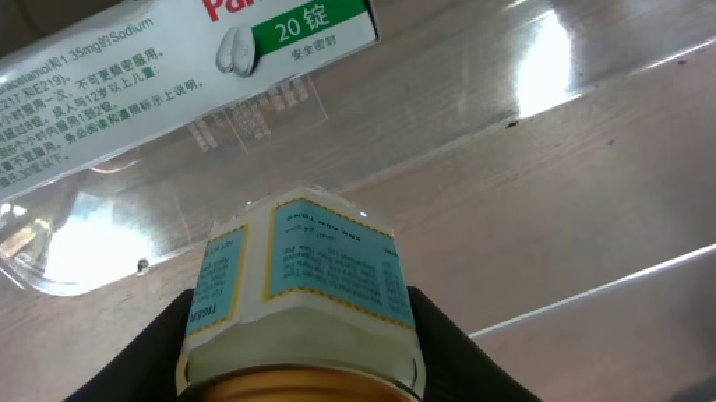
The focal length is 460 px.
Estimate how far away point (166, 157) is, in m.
0.153
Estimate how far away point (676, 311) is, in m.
0.240
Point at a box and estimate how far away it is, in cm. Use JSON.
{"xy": [119, 80], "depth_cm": 8.1}
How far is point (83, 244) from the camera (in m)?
0.167
